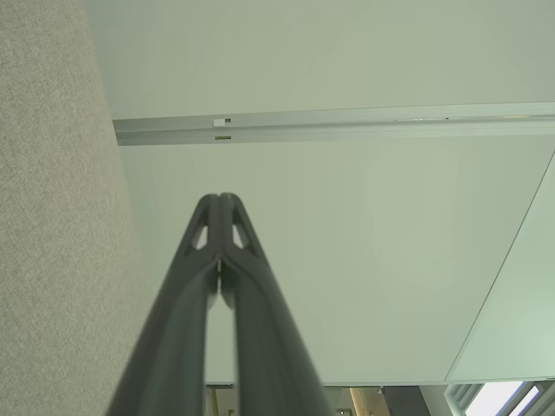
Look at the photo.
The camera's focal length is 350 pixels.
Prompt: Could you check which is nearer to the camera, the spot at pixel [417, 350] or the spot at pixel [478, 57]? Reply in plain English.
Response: Should be the spot at pixel [478, 57].

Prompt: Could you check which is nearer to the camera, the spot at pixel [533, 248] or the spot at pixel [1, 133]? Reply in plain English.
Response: Should be the spot at pixel [1, 133].

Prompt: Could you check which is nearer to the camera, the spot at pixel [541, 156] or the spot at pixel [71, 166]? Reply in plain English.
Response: Should be the spot at pixel [71, 166].

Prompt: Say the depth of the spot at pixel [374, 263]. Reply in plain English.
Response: The spot at pixel [374, 263] sits about 89.7 centimetres away.

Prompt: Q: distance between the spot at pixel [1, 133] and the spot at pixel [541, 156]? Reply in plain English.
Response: That's roughly 91.9 centimetres.

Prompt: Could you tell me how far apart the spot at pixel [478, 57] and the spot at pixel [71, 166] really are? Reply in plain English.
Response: roughly 67.9 centimetres

